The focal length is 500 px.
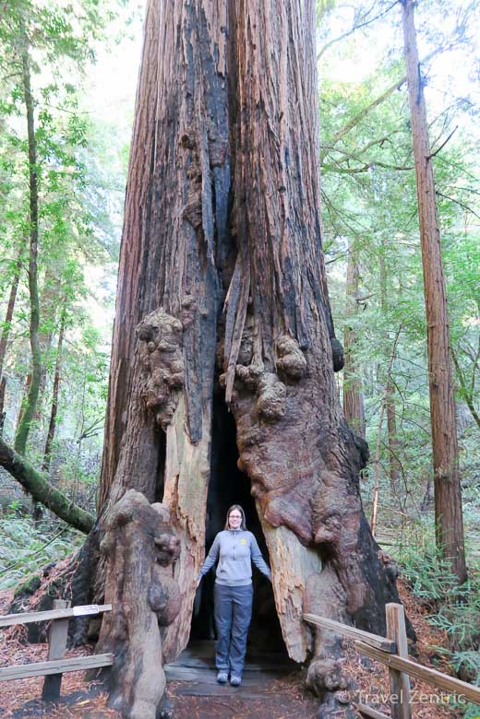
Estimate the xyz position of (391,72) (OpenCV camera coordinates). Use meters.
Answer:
(2.94, -5.56, 9.73)

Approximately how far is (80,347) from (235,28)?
9.75 m

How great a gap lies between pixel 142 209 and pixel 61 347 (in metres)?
7.71

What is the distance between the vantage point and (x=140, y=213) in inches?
231

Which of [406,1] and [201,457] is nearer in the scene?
[201,457]

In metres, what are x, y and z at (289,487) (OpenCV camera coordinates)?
(0.45, 1.15, 4.54)

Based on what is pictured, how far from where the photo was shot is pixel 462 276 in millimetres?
7602

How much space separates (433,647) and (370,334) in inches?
201

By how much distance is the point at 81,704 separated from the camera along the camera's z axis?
11.6 ft

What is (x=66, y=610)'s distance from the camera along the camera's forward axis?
3742 millimetres

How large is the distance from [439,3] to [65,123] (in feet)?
28.4

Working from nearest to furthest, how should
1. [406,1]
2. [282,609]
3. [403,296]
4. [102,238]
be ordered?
[282,609]
[406,1]
[403,296]
[102,238]

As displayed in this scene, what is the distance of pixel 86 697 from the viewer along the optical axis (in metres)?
3.61

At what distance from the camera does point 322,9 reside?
945 centimetres

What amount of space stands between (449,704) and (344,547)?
4.41ft

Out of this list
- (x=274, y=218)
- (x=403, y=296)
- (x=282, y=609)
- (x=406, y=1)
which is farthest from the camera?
(x=403, y=296)

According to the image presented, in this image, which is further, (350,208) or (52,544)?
(350,208)

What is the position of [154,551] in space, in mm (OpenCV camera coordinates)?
(-693, 1561, 4078)

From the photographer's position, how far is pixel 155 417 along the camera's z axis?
482cm

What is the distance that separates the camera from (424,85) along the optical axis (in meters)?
7.16

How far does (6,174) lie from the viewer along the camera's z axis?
11.8 meters

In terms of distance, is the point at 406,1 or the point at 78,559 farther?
the point at 406,1

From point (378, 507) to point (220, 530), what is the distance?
5.34 m
